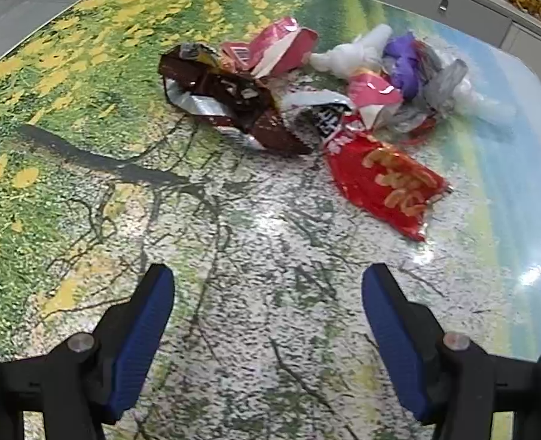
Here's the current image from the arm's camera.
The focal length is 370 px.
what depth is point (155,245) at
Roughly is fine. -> 16 cm.
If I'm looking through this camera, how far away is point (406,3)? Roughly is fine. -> 112 cm.
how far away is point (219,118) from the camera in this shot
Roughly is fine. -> 19 cm.
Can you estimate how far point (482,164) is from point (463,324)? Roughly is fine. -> 14 cm.
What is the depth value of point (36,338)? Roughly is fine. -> 12 cm.
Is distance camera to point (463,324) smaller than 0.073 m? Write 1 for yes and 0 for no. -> 0
